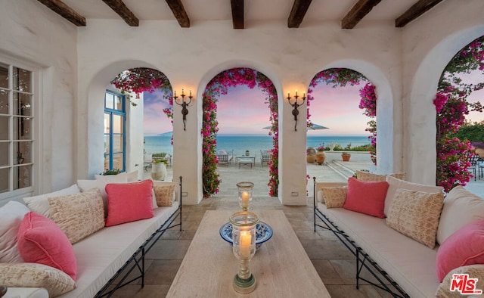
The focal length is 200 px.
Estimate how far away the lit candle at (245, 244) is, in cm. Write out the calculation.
Opposite edges: (245, 230), (244, 258)
True span ≈ 15.9 cm
Apparent span = √((245 - 244)² + (258 - 230)²) = 28 px
Depth = focal length · true span / apparent span = 200 · 15.9 / 28 = 113.6 cm
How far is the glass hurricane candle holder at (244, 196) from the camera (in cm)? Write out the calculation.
Opposite edges: (245, 181), (245, 211)
True span ≈ 28.6 cm
Apparent span = 211 - 181 = 30 px
Depth = focal length · true span / apparent span = 200 · 28.6 / 30 = 190.7 cm
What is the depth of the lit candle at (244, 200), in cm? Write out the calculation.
Opposite edges: (245, 191), (245, 208)
True span ≈ 16.4 cm
Apparent span = 208 - 191 = 17 px
Depth = focal length · true span / apparent span = 200 · 16.4 / 17 = 192.9 cm
